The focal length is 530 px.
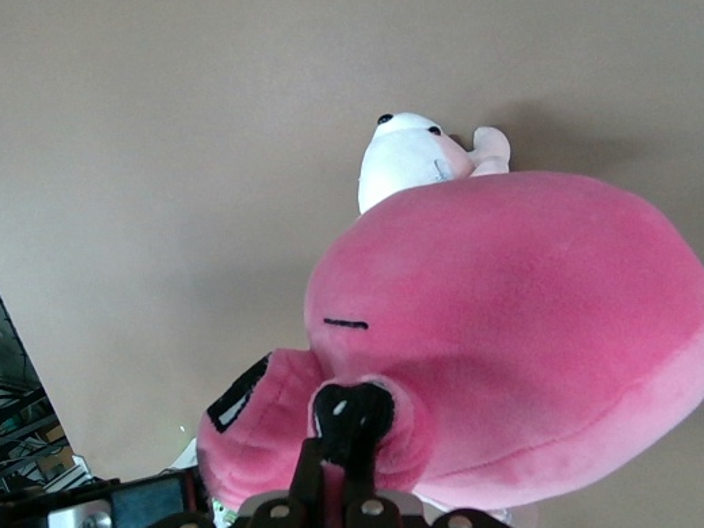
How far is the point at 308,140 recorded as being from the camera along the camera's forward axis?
65.2 centimetres

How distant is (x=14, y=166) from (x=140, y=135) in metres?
0.42

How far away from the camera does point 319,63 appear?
606 mm

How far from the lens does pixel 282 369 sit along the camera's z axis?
186 mm

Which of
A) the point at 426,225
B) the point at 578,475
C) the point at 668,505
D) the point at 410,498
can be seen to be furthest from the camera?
the point at 668,505

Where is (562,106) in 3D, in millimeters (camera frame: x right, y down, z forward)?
(196, -147, 482)

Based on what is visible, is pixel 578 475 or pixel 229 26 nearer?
pixel 578 475

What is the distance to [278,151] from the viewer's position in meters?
0.68

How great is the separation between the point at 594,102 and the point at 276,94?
371 mm

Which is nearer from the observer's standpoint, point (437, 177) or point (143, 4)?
point (437, 177)

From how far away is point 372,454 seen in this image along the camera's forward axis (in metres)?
0.14

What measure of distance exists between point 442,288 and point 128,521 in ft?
0.58

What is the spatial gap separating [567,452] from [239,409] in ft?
0.35

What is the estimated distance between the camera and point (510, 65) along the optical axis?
49.4 centimetres

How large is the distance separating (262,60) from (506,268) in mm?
552

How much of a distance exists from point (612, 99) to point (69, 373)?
1300 mm

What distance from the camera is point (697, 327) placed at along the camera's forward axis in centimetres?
16.8

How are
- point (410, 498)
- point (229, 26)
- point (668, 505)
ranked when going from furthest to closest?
point (229, 26) → point (668, 505) → point (410, 498)

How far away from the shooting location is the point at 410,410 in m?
0.16

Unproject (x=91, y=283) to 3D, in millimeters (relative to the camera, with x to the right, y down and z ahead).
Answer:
(-520, 38, 1067)

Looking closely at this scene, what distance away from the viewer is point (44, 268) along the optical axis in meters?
1.15

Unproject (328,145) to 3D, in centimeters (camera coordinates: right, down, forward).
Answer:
(-2.7, -14.2, 63.9)

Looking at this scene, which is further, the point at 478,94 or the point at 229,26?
the point at 229,26
